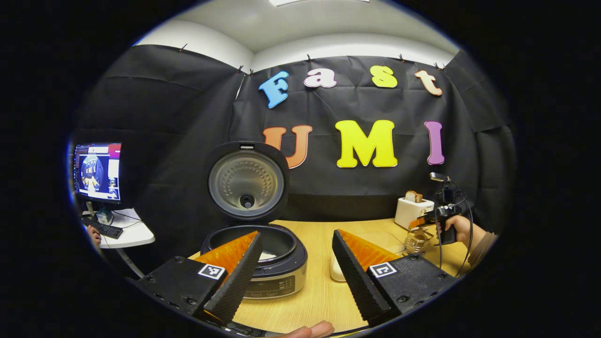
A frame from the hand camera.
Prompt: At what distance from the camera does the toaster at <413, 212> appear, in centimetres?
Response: Around 50.8 cm.

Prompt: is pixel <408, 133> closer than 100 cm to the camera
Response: Yes.

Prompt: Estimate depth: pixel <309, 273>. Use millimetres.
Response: Looks like 317 mm.

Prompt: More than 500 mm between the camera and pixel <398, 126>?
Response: Yes.

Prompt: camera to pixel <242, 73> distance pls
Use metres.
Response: Somewhere near 1.029 m.

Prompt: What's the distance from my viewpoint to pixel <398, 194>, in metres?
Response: It's about 0.670 m away.

